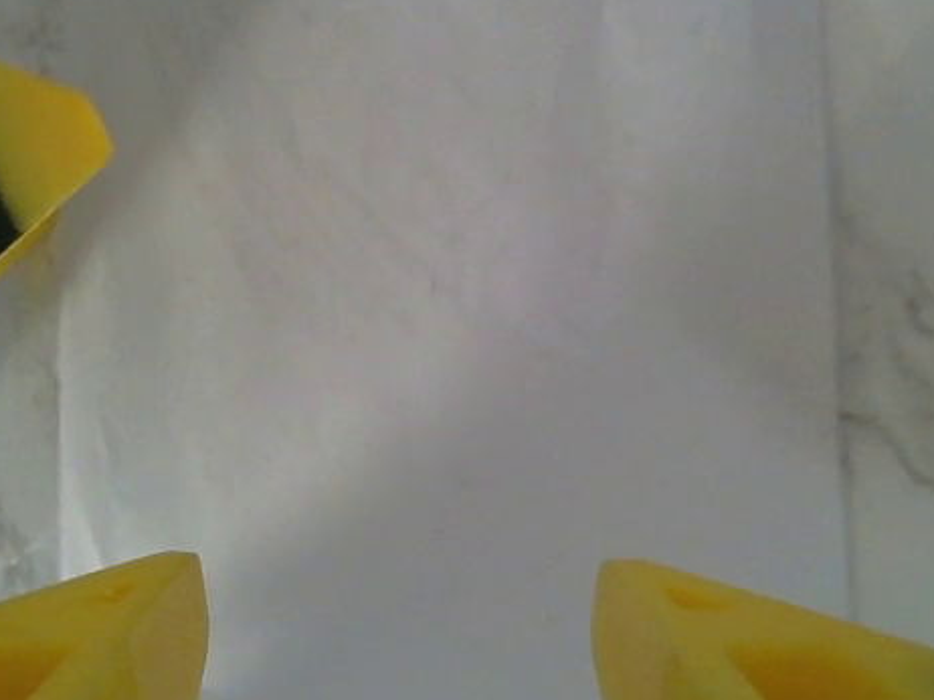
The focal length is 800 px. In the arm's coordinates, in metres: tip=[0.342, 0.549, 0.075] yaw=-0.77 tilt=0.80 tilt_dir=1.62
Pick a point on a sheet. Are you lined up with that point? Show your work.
Sheet: at (457, 302)
Where the gripper would land if lowered straight down: (597, 516)
Gap right in the picture ≈ -0.029 m
Gap up in the picture ≈ 0.039 m
Picture right, in the arm's axes = (cos(yaw), sin(yaw)) = (cos(-0.77), sin(-0.77)) = (0.718, -0.696)
Picture up, in the arm's axes = (-sin(yaw), cos(yaw)) = (0.696, 0.718)
Move = gap right × picture right + gap up × picture up = -0.029 × (0.718, -0.696) + 0.039 × (0.696, 0.718) = (0.006, 0.048) m
Goal = tip + move = (0.342, 0.549) + (0.006, 0.048) = (0.348, 0.597) m
Length of the move = √(0.006² + 0.048²) = 0.048 m
Lined up (within 0.02 m)? 0.048 ≥ 0.02, so no
